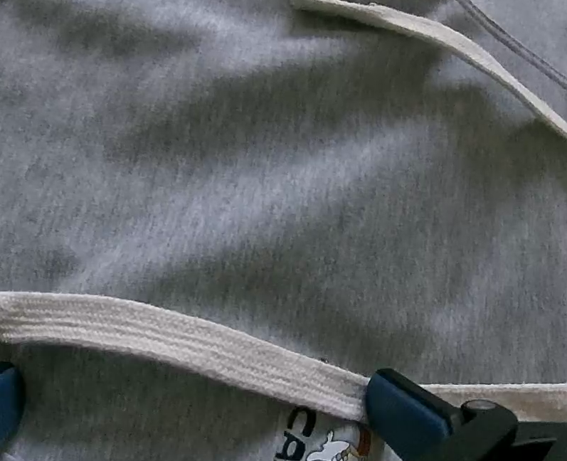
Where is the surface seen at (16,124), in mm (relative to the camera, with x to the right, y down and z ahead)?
(-82, -34, 147)

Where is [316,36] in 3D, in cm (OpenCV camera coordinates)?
(1.3, -6.6, 17.3)

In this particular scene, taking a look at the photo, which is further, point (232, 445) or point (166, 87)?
point (166, 87)

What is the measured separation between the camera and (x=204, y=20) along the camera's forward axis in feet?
0.55

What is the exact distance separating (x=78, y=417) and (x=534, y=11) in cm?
24.4

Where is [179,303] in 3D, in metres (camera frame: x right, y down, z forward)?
(-0.028, 0.019, 0.139)

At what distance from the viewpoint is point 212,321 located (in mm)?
139

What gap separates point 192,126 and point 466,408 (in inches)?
4.31

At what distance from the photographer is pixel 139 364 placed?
13.2cm

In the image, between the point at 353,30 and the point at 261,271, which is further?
the point at 353,30

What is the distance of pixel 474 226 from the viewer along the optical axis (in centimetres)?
16.5

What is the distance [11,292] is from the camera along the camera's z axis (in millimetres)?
128

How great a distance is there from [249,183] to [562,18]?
7.20 inches

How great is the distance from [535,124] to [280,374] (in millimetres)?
133

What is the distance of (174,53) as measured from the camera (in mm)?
162

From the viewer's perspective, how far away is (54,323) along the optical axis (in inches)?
5.04

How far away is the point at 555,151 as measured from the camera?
18.2 cm

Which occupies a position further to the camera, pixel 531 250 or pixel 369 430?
pixel 531 250

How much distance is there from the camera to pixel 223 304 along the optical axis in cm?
14.1

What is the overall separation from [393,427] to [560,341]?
0.08 m

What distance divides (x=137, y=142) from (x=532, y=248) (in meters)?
0.13
